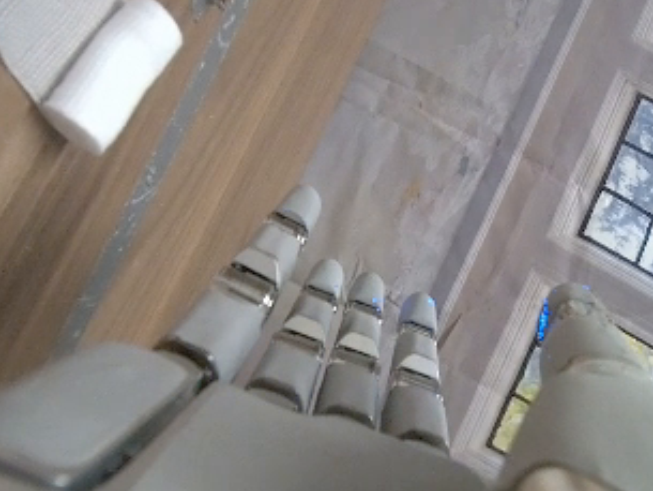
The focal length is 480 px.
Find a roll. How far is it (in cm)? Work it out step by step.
Location: (112, 67)
Endpoints: (65, 138), (164, 6)
Apparent span = sqrt((164 - 65)^2 + (138 - 6)^2) = 165 px
Actual span: about 5.7 cm
Distance from the camera = focal length * actual span / apparent span = 480 * 5.7 / 165 = 16.6 cm
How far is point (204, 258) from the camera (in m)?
0.357
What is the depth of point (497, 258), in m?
0.509
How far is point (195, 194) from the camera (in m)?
0.301
